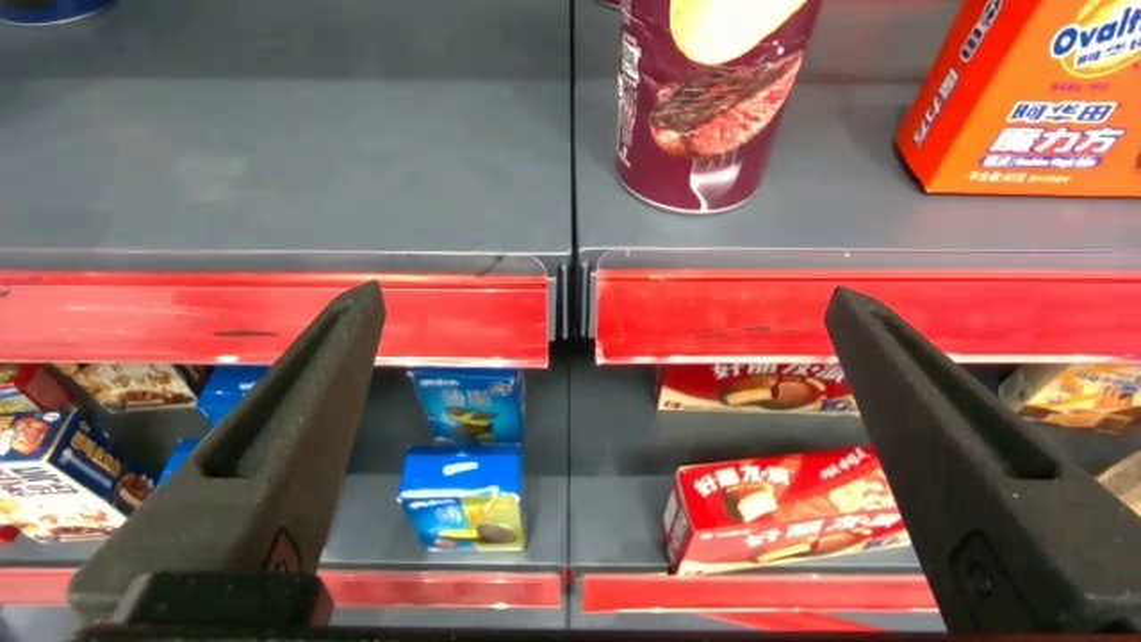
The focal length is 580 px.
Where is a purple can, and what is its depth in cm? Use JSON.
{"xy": [710, 50], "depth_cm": 19.3}
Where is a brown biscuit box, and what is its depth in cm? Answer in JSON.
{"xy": [787, 509], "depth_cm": 47.5}
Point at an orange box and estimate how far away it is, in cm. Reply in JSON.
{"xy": [1020, 125], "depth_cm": 22.2}
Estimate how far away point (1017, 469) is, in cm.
8.1
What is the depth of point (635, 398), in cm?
65.9
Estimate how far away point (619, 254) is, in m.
0.230
